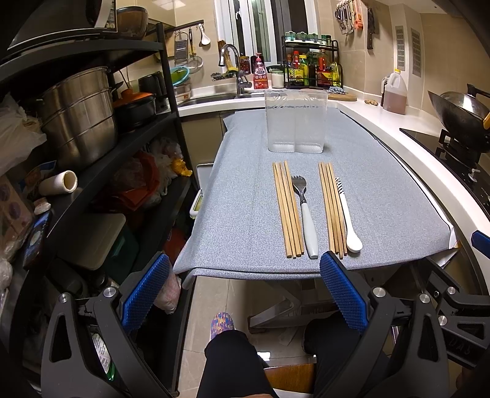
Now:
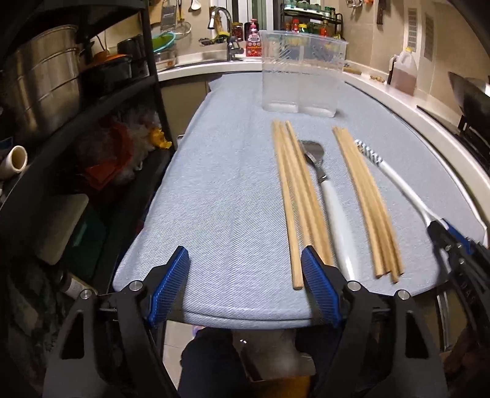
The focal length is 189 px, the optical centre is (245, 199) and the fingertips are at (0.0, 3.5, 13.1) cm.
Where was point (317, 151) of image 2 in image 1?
[302, 183]
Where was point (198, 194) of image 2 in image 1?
[230, 213]
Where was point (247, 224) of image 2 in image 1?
[258, 228]
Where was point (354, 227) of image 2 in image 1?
[319, 229]
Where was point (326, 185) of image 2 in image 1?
[304, 206]
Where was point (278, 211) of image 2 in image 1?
[276, 220]
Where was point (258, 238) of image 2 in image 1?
[264, 234]
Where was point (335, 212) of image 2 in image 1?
[307, 221]
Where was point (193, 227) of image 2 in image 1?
[228, 231]
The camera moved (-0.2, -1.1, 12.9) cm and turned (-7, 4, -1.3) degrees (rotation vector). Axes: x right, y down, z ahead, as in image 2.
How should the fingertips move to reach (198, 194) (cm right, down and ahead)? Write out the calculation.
Same point in image 1: (230, 213)
Lens distortion: small
With the camera's turn undone = (230, 213) rotated by (7, -4, 1.3) degrees = (217, 189)
Shift in x = 217 - 198 = 19 px
Pixels from centre = 217 - 245 = -28 px
Depth = (focal length × move right - pixels from centre × move ahead) / shift = (189 × (-0.2) - (-28) × 12.9) / 19 = (-37.8 - (-361.2)) / 19 = 323.4 / 19 = 17.0 cm
Right of the camera = (x - centre x) × depth / focal length = (198 - 245) × 17.0 / 189 = -4.2 cm
Down from the camera = (y - centre y) × depth / focal length = (194 - 199) × 17.0 / 189 = -0.4 cm
Offset = (right, down, depth) - fingertips = (-4.2, -0.4, 17.0) - (0.0, 3.5, 13.1) = (-4.2, -3.9, 3.9) cm
Between the fingers? no
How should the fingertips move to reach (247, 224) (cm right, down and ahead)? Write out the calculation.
Same point in image 1: (258, 228)
Lens distortion: small
With the camera's turn undone = (258, 228) rotated by (7, -4, 1.3) degrees = (244, 205)
Shift in y = 205 - 224 = -19 px
Pixels from centre = 205 - 199 = 6 px
Depth = (focal length × move down - pixels from centre × move ahead) / shift = (189 × (-1.1) - 6 × 12.9) / (-19) = (-207.9 - 77.4) / (-19) = -285.3 / (-19) = 15.0 cm
Right of the camera = (x - centre x) × depth / focal length = (247 - 245) × 15.0 / 189 = 0.2 cm
Down from the camera = (y - centre y) × depth / focal length = (224 - 199) × 15.0 / 189 = 2.0 cm
Offset = (right, down, depth) - fingertips = (0.2, 2.0, 15.0) - (0.0, 3.5, 13.1) = (0.2, -1.5, 1.9) cm
Between the fingers? no
